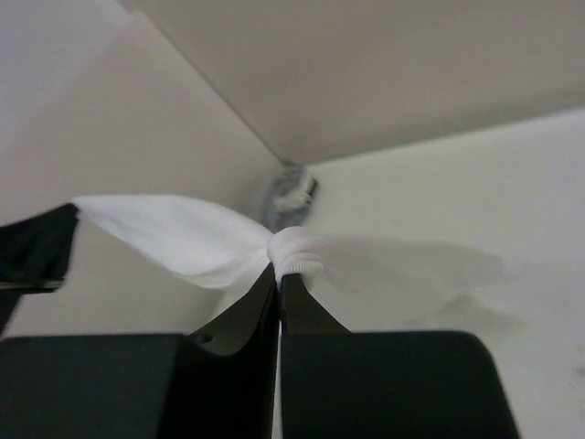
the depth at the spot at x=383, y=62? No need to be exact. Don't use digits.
sixty-nine centimetres

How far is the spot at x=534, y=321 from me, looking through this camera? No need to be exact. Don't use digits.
forty-five centimetres

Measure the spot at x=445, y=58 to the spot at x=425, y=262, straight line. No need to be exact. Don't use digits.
thirty-six centimetres

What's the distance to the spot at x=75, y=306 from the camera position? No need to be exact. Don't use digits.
seventy-four centimetres

